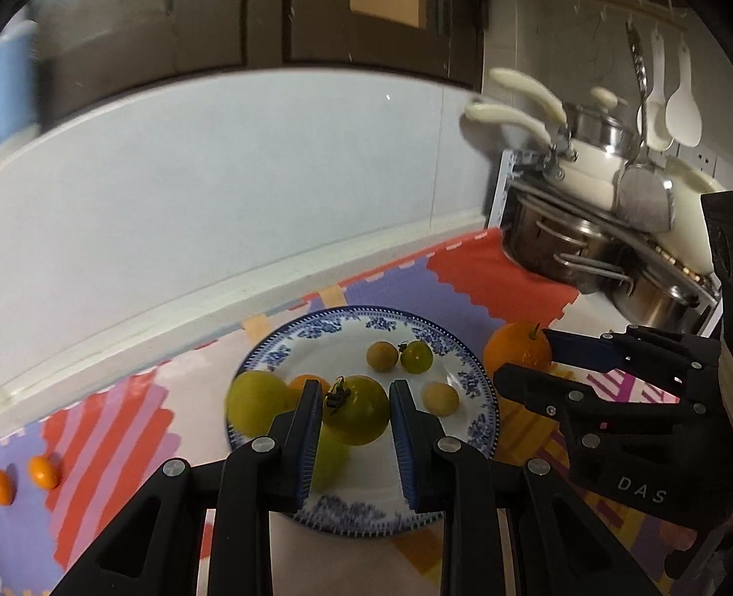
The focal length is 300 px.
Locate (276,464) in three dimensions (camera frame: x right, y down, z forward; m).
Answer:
(-0.023, 0.043, 0.067)

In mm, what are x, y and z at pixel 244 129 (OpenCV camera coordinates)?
(-96, -138, 201)

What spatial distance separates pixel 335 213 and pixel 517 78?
0.923ft

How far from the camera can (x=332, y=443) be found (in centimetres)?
16.3

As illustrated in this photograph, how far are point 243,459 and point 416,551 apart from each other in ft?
0.50

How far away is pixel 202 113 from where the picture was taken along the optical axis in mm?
173

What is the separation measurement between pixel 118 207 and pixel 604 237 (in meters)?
0.53

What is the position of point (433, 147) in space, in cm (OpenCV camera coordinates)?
(8.4, -18.7, 33.4)

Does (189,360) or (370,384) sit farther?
(189,360)

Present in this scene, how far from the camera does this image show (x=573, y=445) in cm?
7.6

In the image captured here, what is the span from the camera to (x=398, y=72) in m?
0.31

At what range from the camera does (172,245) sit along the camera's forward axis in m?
0.21

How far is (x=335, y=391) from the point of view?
10.9 cm

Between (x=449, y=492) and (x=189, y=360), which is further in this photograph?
(x=189, y=360)

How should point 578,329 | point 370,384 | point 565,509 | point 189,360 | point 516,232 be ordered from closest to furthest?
point 565,509 → point 370,384 → point 189,360 → point 578,329 → point 516,232

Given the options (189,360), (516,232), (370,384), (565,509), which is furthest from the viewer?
(516,232)

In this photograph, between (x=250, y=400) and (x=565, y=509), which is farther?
(x=250, y=400)

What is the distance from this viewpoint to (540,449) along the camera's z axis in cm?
19.4

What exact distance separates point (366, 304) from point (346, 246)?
7.0cm

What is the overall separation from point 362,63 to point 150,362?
39.9 centimetres

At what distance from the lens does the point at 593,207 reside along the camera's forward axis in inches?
12.25

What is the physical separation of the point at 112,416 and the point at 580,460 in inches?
13.05

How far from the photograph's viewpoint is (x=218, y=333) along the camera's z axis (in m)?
0.27
